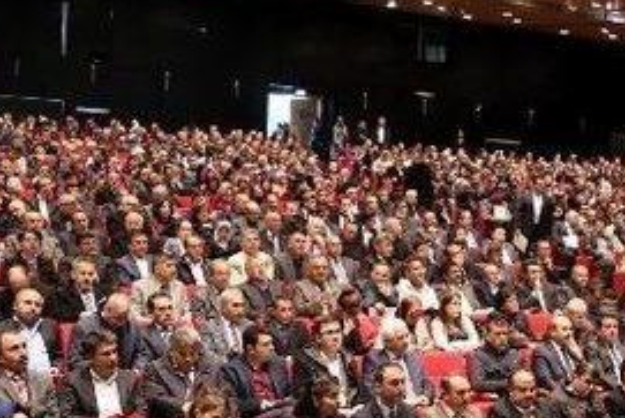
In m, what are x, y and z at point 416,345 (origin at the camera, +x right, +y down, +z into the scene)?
(0.78, 1.03, 8.25)

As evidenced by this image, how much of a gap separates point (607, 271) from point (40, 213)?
5.63 metres

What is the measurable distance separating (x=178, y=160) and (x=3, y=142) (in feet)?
7.82

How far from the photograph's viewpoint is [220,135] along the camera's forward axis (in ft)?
70.0

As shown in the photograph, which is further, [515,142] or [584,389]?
[515,142]

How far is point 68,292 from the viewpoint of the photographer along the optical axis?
843 centimetres

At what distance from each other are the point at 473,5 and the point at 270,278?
13.4 meters

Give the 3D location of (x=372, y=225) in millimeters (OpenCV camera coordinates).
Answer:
(669, 179, 12200)

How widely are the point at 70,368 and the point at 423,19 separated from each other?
19169 millimetres

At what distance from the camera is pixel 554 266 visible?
41.0ft

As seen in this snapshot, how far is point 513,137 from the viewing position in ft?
86.6

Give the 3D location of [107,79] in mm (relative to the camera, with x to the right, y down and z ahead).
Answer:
(-4015, -2544, 22965)

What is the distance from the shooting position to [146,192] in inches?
506

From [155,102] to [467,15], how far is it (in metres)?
6.73

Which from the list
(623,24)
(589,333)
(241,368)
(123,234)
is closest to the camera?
(241,368)

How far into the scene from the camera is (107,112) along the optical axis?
23002 mm

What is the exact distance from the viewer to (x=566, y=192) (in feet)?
52.0

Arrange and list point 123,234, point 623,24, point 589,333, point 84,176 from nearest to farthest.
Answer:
point 589,333, point 123,234, point 84,176, point 623,24

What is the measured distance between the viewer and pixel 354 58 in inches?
979

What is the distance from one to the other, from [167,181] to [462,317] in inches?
252

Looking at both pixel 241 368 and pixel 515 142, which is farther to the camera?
pixel 515 142

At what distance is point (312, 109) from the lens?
2473 centimetres

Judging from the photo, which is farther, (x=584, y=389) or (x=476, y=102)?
(x=476, y=102)
